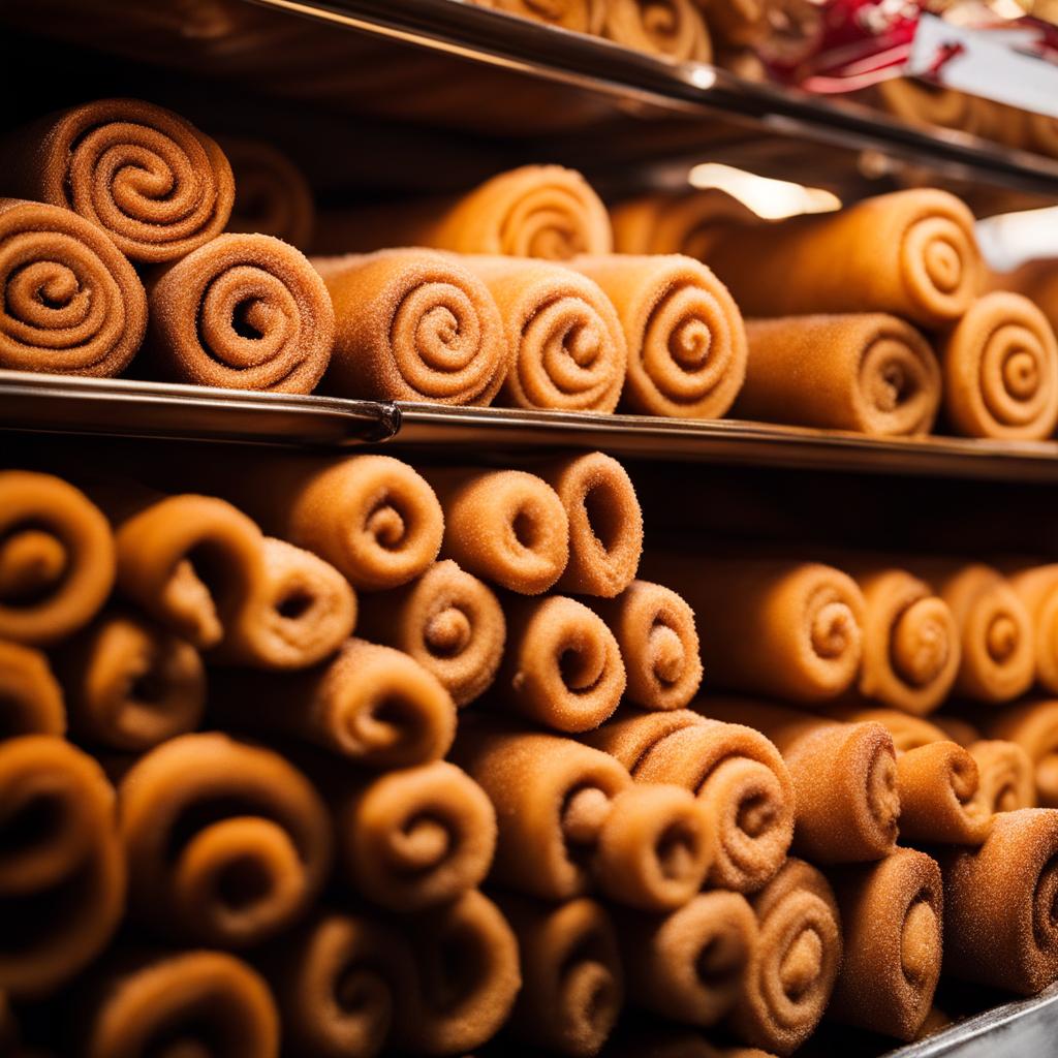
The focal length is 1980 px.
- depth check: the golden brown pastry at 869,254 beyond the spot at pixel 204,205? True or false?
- True
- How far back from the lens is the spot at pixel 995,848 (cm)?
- Approx. 68.7 cm
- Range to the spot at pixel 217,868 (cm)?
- Approx. 57.2 cm
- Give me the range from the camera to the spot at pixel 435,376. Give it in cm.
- Approx. 64.2 cm
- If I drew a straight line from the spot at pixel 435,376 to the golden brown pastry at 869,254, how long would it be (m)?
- Approx. 0.192 m
